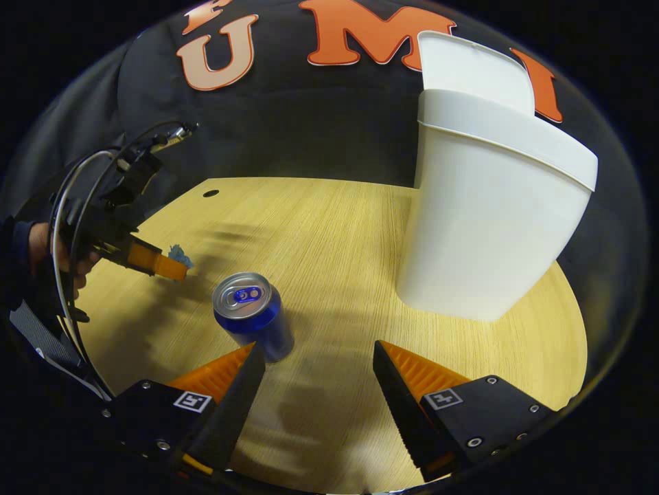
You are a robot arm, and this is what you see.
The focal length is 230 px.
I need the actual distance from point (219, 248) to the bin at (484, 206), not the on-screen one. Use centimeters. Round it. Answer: 40
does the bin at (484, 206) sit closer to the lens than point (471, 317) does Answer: Yes.
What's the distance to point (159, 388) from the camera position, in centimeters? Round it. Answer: 6
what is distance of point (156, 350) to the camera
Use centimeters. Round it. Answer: 20
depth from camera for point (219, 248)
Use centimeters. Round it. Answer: 38
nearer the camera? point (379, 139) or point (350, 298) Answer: point (350, 298)
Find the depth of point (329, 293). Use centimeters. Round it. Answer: 29
